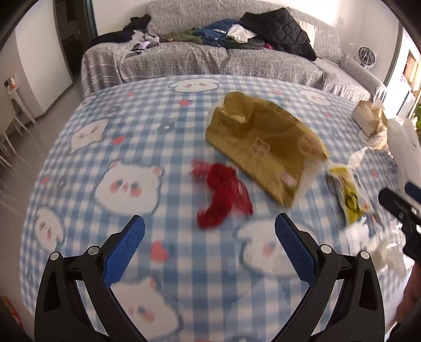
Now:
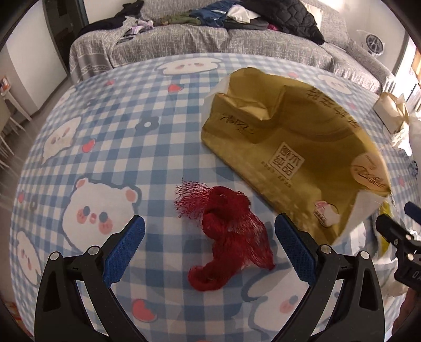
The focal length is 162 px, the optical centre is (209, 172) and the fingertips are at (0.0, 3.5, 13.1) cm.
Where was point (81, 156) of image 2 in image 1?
[112, 146]
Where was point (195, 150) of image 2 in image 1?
[201, 144]
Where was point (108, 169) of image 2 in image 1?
[138, 155]
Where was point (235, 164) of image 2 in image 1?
[227, 152]
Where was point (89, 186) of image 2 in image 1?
[122, 166]
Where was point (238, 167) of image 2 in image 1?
[229, 154]
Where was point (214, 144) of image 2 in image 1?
[214, 140]
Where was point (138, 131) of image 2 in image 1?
[160, 131]
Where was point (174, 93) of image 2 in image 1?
[185, 106]
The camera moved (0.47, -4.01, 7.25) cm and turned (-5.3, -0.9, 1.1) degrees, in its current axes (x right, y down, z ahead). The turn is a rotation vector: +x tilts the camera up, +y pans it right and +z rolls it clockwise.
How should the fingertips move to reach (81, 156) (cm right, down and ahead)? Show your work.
In image 1: (112, 146)
Lens distortion: too large to triangulate
Depth by eye: about 15.6 cm
Right of the camera: about -16.1 cm
Down from the camera: about -2.1 cm
Offset = (right, down, depth) - fingertips = (-16.1, -2.1, 15.6) - (0.0, 3.5, 13.1) = (-16.1, -5.6, 2.5) cm
Between the fingers? no
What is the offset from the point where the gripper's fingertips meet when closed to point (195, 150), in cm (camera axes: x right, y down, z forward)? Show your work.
In image 1: (201, 144)
Lens distortion: small
With the camera's turn undone = (201, 144) rotated by (5.3, 0.9, -1.1) degrees = (203, 128)
Disparity in y = 128 - 150 = -22 px
Pixels from centre = 128 - 172 = -44 px
Depth = (focal length * move down - pixels from centre * move ahead) / disparity = (162 * (-4.01) - (-44) * 7.25) / (-22) = (-649.62 - (-319)) / (-22) = -330.62 / (-22) = 15.0 cm
Right of the camera = (x - centre x) * depth / focal length = (195 - 209) * 15.0 / 162 = -1.3 cm
Down from the camera = (y - centre y) * depth / focal length = (150 - 172) * 15.0 / 162 = -2.0 cm
Offset = (right, down, depth) - fingertips = (-1.3, -2.0, 15.0) - (0.0, 3.5, 13.1) = (-1.3, -5.5, 1.9) cm
Between the fingers? no
